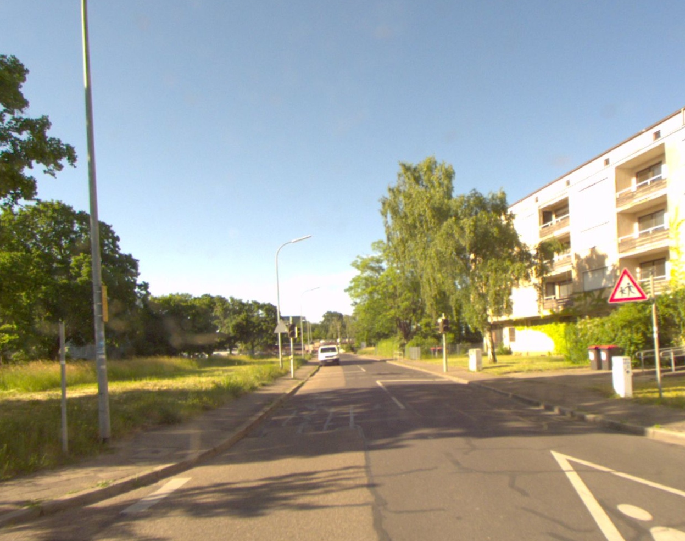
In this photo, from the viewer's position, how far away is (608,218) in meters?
31.7

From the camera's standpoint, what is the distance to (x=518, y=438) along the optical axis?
8255 mm

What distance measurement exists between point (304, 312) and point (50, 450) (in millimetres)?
52954

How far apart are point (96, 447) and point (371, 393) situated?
10.7 meters

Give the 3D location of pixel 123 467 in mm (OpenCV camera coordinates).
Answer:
(-3283, 2957, 7239)

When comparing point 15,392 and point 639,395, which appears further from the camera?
point 15,392

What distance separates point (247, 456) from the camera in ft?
26.8

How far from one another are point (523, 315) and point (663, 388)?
2852 centimetres

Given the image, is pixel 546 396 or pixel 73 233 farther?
pixel 73 233

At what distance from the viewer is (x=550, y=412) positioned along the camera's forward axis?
11398 millimetres

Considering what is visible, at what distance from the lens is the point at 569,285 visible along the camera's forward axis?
117 ft

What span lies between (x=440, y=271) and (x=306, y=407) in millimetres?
15007

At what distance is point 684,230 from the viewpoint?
1026 inches

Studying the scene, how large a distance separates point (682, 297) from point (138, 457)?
22215 mm

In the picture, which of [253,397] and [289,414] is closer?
[289,414]

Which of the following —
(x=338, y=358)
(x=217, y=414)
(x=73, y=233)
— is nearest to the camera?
(x=217, y=414)

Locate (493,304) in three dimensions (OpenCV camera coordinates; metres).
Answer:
(7.90, 1.82, 25.82)

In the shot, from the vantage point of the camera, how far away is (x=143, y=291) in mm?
52629

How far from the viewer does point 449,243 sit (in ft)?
84.8

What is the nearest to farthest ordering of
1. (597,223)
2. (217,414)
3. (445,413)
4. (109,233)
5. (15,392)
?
(445,413) → (217,414) → (15,392) → (597,223) → (109,233)

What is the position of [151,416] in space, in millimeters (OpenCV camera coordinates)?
(-4252, 3280, 10968)

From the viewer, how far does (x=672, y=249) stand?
26679 mm

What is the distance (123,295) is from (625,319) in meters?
39.7
